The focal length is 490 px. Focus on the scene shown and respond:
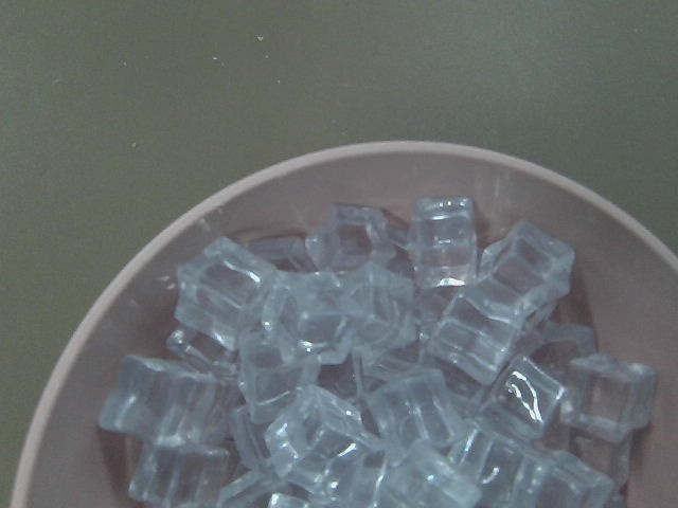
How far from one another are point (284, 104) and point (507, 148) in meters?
0.114

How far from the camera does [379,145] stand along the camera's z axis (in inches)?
9.58

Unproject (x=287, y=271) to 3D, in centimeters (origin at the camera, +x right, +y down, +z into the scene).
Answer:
(-1.7, 0.5, 15.7)

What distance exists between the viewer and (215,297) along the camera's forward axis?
0.146 m

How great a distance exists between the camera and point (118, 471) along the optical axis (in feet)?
0.477

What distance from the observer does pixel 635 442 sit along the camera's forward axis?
0.579 feet

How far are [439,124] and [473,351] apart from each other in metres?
0.129

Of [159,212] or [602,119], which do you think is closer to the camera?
[159,212]

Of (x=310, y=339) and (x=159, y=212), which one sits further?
(x=159, y=212)

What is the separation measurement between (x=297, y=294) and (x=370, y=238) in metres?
0.030

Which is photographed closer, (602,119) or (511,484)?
(511,484)

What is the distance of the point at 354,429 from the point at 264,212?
72mm

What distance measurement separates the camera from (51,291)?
0.719ft

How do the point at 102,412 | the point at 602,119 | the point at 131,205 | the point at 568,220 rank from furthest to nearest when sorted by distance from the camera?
the point at 602,119
the point at 131,205
the point at 568,220
the point at 102,412

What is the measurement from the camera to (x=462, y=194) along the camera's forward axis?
158 millimetres

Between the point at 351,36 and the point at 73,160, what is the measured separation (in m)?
0.149

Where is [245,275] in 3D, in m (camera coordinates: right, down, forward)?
(-0.028, 0.006, 0.148)

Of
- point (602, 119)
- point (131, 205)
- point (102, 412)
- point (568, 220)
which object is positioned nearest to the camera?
point (102, 412)

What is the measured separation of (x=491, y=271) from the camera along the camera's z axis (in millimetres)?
165

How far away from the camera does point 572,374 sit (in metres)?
0.172

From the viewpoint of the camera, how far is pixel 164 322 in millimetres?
147

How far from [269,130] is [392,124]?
0.061m

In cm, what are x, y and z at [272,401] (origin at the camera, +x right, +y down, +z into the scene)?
(-2.1, 4.5, 15.3)
